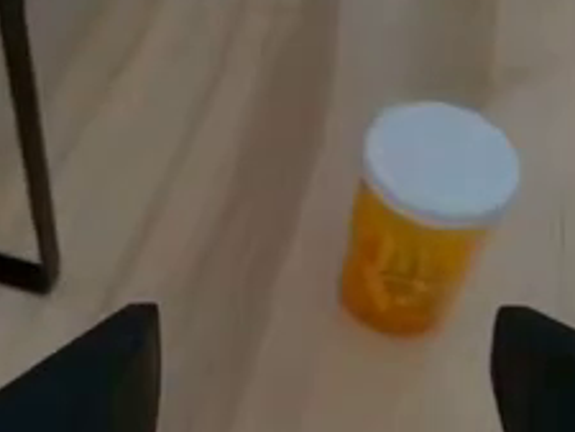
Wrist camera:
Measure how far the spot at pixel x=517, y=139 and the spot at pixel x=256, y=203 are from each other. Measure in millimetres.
Roughly 117 millimetres
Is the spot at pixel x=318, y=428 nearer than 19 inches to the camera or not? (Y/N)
Y
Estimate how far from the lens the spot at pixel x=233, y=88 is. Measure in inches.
Roughly 13.5 inches
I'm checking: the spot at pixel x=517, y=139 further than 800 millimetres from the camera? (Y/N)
N
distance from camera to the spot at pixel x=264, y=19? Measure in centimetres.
Roughly 37.8 centimetres
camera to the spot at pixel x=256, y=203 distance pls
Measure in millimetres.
Roughly 304 millimetres
